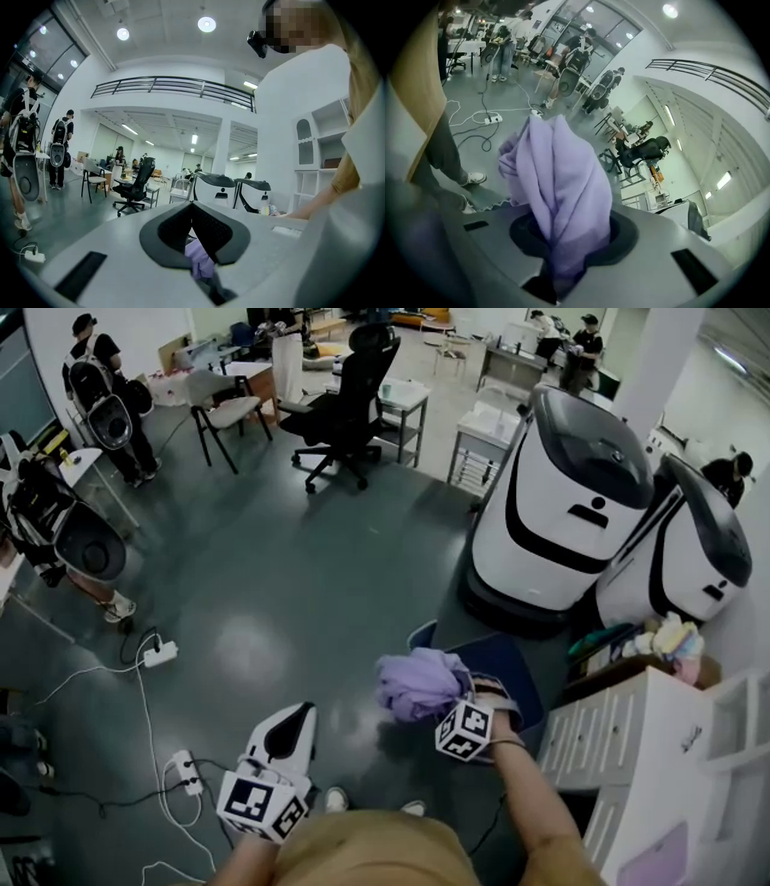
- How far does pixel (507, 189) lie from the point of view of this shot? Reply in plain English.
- I'd estimate 2.2 ft.
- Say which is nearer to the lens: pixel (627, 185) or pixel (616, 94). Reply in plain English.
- It looks like pixel (627, 185) is nearer.
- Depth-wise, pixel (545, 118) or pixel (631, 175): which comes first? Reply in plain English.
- Pixel (545, 118) sits closer.
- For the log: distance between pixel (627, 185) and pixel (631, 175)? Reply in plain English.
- About 0.9 ft.
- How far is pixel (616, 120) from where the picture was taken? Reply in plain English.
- 7.6 ft from the camera.
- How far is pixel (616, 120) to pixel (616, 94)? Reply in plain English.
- Just about 10.0 ft.
